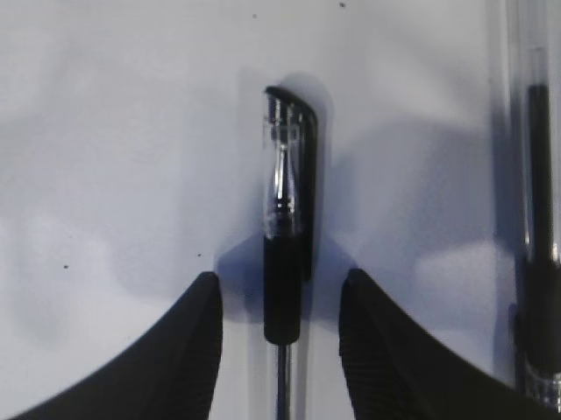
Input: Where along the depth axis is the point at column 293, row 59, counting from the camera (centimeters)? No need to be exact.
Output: 10
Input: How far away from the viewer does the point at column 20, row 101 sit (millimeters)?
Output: 112
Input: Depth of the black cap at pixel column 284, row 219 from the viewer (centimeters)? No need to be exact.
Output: 11
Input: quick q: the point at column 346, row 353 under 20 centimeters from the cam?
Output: Yes
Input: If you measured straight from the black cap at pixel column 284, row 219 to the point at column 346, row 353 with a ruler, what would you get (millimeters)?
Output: 38
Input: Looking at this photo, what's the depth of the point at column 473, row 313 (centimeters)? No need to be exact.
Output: 12
